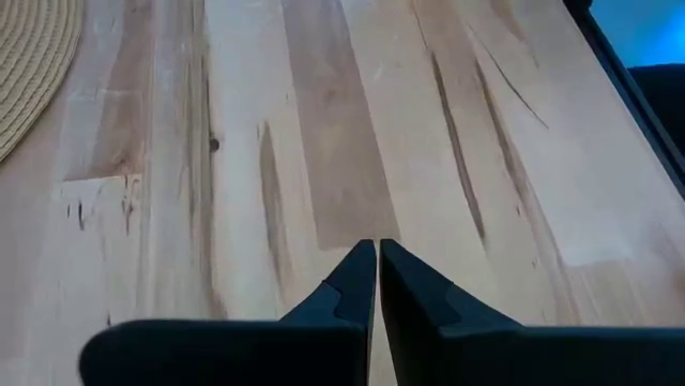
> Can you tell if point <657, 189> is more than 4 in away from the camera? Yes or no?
yes
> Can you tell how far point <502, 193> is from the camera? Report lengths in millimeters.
It's about 198 mm away.
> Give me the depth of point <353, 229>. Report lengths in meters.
Depth: 0.181 m.
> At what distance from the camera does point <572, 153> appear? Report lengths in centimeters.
21.4 cm or so.
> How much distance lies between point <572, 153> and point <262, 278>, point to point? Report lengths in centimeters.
About 19.8 cm.
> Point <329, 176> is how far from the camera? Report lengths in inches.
The camera is 7.6 in from point <329, 176>.
